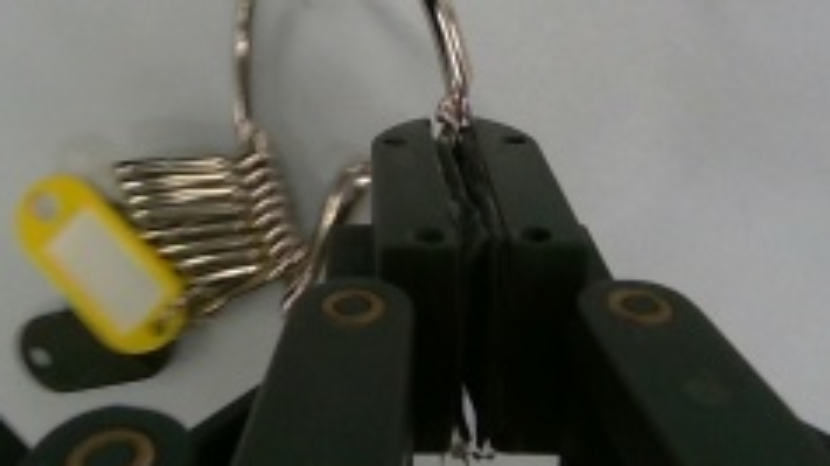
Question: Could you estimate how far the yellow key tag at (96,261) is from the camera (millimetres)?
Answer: ~184 millimetres.

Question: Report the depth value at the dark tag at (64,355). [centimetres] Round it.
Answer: ~20 centimetres.

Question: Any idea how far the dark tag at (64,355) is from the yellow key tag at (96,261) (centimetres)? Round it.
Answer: ~3 centimetres.

